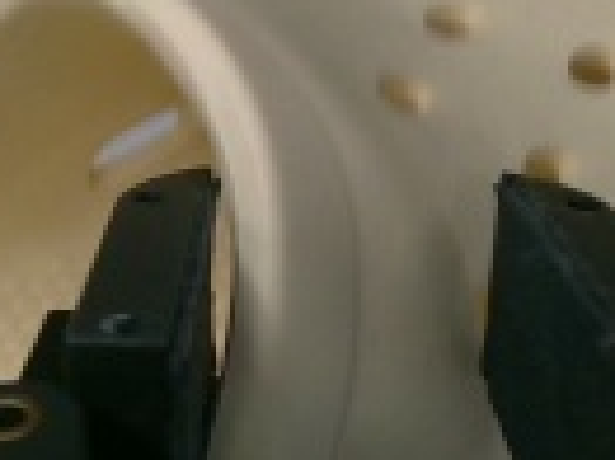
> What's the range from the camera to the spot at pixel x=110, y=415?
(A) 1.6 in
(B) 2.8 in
(B)
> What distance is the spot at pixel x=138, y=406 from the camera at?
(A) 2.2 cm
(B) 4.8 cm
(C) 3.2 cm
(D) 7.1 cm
(D)
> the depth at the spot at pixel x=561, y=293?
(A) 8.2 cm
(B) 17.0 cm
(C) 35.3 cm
(A)
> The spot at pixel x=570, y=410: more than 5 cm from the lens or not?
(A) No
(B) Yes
(B)
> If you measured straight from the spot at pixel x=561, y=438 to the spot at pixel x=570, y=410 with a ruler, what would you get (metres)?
0.003 m
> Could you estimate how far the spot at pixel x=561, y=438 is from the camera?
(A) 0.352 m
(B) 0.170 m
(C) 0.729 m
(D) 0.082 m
(D)
